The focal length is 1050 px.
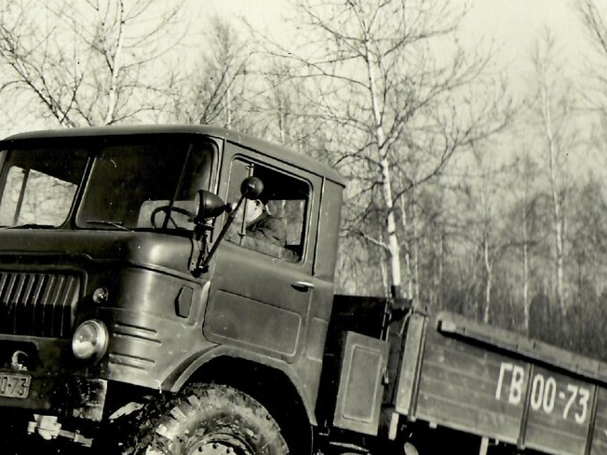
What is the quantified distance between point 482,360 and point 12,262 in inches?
123

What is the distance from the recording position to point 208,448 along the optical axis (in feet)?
19.2

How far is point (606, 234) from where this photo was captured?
36303mm

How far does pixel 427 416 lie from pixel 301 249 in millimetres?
1360

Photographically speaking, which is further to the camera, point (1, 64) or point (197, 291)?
point (1, 64)

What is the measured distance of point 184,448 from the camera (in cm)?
564

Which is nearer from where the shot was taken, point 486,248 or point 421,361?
point 421,361

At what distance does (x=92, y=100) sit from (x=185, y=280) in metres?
9.30

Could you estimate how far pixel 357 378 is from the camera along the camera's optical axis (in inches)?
258

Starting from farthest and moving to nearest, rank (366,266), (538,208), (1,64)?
(538,208) > (366,266) > (1,64)

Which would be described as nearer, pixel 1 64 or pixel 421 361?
pixel 421 361

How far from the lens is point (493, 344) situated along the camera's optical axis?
7123mm

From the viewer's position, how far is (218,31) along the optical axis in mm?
19204

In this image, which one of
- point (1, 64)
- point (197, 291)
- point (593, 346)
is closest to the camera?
point (197, 291)

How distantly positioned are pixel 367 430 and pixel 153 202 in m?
1.95

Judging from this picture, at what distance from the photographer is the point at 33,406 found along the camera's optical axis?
541cm

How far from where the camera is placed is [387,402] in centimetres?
664

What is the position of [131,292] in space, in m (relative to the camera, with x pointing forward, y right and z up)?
(5.60, -0.90, -0.34)

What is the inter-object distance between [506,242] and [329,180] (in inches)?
921

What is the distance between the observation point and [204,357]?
19.0ft

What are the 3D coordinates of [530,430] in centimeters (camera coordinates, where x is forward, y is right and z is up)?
(742, 162, -145)

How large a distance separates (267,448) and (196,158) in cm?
172

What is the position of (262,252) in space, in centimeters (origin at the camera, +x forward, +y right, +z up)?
(645, -25, -15)
